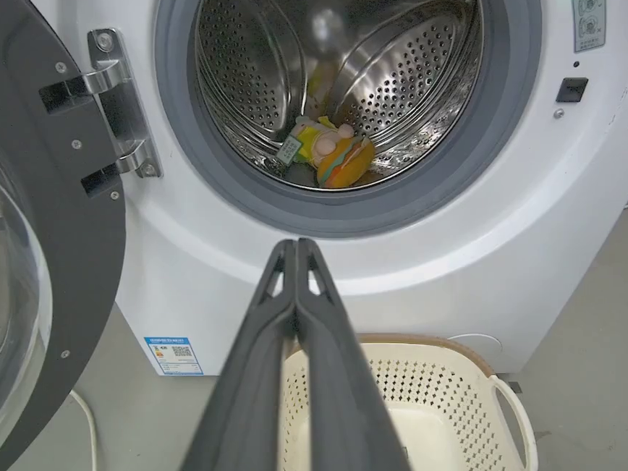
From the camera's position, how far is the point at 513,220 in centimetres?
40.0

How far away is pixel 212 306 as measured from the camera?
48.2 centimetres

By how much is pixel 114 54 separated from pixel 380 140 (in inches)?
20.31

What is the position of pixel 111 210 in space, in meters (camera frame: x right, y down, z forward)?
(-0.188, -0.023, 0.321)

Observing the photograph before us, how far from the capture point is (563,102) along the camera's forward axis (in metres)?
0.32

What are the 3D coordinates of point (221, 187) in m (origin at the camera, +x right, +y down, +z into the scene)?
(-0.103, -0.053, 0.385)

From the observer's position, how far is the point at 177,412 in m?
0.58

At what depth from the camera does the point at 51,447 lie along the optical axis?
543mm

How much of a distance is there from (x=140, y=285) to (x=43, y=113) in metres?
0.26

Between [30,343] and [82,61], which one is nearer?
[30,343]

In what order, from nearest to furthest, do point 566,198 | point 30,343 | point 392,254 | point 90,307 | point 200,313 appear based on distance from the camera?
point 30,343
point 90,307
point 566,198
point 392,254
point 200,313

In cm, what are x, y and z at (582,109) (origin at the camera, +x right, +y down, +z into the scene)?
(25.2, -11.8, 32.9)

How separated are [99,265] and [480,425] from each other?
499 mm

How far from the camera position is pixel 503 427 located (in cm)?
42.4

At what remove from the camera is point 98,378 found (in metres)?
0.63

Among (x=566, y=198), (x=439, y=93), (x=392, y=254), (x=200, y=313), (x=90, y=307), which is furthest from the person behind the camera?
(x=439, y=93)

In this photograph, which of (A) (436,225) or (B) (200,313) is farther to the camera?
(B) (200,313)

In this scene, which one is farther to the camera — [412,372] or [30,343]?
[412,372]

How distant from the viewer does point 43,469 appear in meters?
0.52

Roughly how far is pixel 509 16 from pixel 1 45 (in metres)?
0.37

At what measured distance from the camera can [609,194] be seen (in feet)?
1.20

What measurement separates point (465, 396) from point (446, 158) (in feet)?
1.11

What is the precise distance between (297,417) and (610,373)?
549 mm
